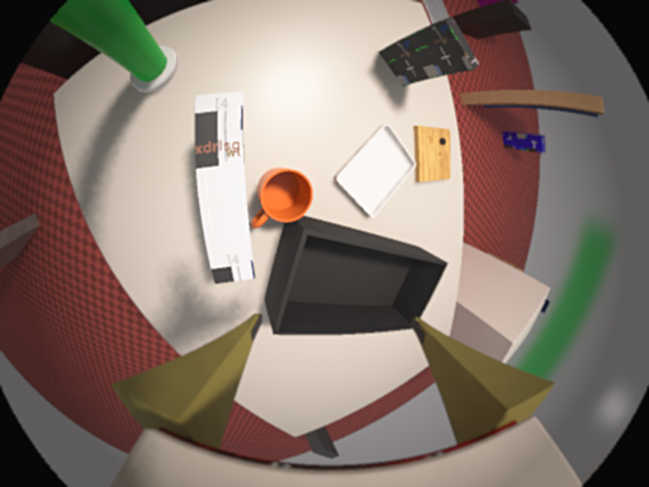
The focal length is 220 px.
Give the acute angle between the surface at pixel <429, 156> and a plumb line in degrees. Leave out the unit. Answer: 90
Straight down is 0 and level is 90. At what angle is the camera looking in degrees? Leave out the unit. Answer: 30
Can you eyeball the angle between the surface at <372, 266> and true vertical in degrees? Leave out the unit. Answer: 90
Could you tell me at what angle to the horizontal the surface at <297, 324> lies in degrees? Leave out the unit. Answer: 90
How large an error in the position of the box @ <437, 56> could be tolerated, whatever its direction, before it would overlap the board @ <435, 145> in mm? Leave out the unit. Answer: 97
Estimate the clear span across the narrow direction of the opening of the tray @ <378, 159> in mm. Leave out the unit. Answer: 120
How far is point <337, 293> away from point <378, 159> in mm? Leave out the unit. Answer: 320
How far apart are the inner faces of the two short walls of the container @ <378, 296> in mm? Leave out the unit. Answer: 363
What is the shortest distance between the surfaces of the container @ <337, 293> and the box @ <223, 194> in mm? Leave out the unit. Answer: 57
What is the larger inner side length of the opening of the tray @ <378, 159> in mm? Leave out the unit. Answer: 163
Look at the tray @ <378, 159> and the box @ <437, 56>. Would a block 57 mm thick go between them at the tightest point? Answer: Yes
